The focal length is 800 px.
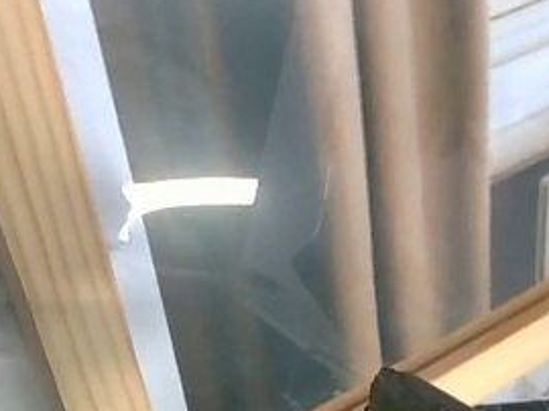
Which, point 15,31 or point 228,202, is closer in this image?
point 15,31

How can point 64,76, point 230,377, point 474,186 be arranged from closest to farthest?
point 64,76 < point 230,377 < point 474,186

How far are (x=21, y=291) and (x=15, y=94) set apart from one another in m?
0.041

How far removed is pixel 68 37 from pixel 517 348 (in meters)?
0.184

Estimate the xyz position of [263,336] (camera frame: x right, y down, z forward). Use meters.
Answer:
(-0.003, 0.037, 0.221)

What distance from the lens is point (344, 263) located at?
23.2 centimetres

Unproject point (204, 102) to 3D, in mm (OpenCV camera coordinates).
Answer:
(-17, -24, 192)

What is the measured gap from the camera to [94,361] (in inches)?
6.85

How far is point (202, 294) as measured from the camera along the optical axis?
20.9cm

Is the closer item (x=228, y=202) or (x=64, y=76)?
(x=64, y=76)

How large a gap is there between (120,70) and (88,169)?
23 millimetres

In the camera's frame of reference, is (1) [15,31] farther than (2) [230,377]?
No

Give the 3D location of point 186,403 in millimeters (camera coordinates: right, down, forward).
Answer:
(-24, 54, 211)

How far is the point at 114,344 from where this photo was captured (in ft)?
0.579

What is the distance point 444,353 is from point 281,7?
0.128 meters

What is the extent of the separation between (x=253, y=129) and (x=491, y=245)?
10.1 centimetres

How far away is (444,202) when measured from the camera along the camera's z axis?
24.8 centimetres

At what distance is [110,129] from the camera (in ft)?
0.590

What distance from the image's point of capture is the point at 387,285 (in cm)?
24.4

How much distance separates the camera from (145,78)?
18.1cm

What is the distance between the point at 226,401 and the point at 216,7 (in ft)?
0.343

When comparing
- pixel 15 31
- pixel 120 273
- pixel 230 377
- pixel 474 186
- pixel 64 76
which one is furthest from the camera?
pixel 474 186

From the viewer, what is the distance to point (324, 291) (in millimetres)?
230
